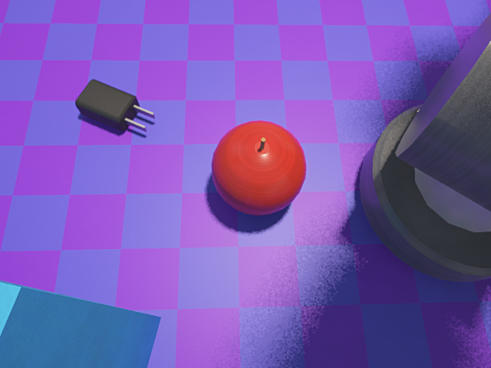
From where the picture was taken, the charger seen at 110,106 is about 27.2 cm away.
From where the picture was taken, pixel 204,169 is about 27.6 cm away.
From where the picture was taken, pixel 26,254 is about 24.9 cm away.
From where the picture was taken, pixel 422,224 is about 22.9 cm away.
